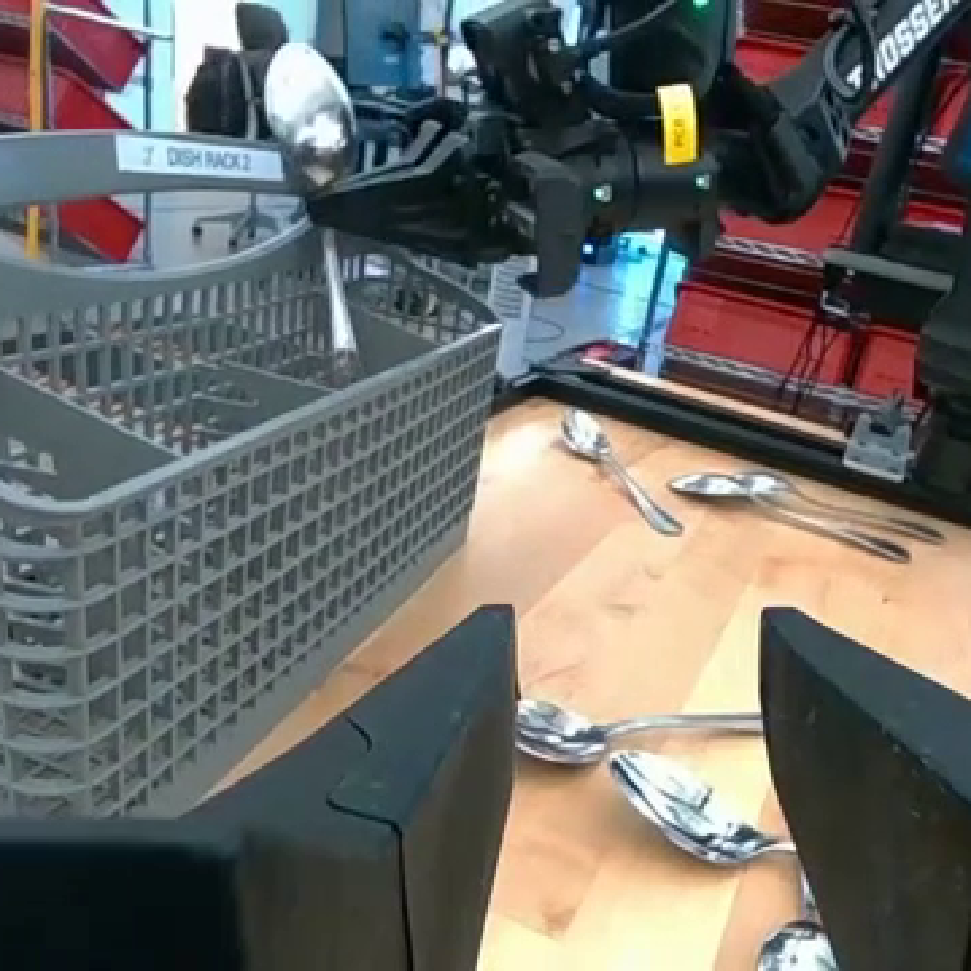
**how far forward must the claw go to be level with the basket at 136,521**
Still 11.5 centimeters.

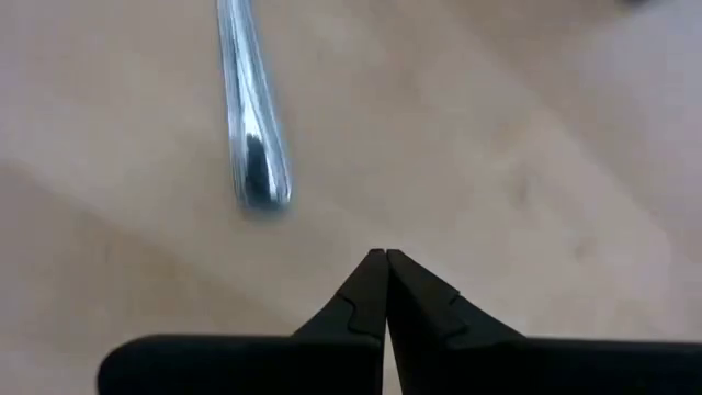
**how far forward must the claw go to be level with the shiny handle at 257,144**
Still 3.4 centimeters.

